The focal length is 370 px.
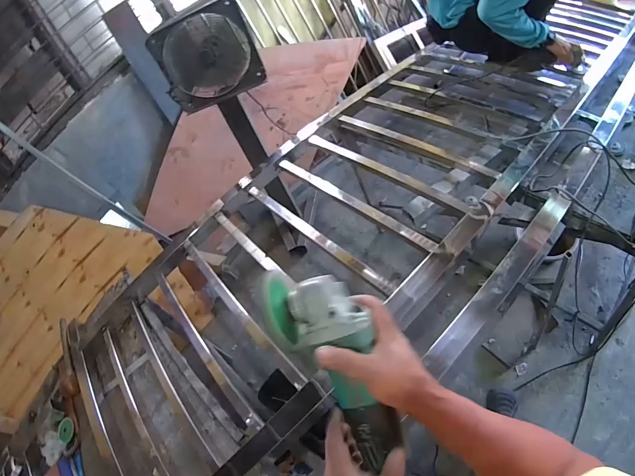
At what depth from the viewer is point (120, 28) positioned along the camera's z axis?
1.407m

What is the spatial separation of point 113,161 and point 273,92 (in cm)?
93.8

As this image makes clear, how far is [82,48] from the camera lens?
136.5 centimetres

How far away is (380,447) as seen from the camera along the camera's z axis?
1.231ft

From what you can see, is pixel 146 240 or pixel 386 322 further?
pixel 146 240

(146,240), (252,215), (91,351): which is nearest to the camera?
(91,351)

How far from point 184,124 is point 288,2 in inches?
36.13

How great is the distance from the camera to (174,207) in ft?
6.013

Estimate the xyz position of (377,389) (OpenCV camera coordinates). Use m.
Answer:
(0.059, 0.158, 0.360)

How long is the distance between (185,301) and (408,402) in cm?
153.9

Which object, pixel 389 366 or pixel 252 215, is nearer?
pixel 389 366

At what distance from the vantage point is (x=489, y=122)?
3.500 ft

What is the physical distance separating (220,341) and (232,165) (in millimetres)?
894

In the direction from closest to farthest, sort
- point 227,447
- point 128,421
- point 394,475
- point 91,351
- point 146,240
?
1. point 394,475
2. point 227,447
3. point 128,421
4. point 91,351
5. point 146,240

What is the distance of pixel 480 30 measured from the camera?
0.948 meters

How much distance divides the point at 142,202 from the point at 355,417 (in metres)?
1.868

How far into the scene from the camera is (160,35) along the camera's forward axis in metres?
1.156

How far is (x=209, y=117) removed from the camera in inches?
68.65

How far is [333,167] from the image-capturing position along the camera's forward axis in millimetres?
1880

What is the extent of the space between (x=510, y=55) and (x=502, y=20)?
0.180 m

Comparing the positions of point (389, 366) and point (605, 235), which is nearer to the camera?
point (389, 366)

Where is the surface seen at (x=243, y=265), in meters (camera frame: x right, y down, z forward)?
(-0.403, 0.147, 1.977)

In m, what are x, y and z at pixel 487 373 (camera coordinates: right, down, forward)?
(0.624, 0.511, 1.220)
